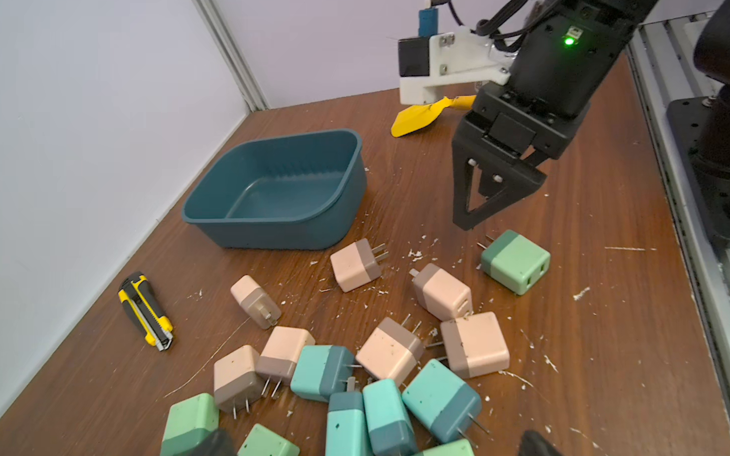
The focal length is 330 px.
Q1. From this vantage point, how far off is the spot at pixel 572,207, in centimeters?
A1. Approximately 34.8 centimeters.

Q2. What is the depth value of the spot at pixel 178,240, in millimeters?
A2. Roughly 534 millimeters from the viewpoint.

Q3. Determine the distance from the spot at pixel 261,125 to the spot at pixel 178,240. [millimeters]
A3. That's roughly 304 millimeters.

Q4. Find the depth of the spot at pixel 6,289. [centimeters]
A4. About 43.9 centimeters from the camera.

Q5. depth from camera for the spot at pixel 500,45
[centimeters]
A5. The spot at pixel 500,45 sits about 25.2 centimeters away.

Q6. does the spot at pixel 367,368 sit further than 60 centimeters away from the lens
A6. no

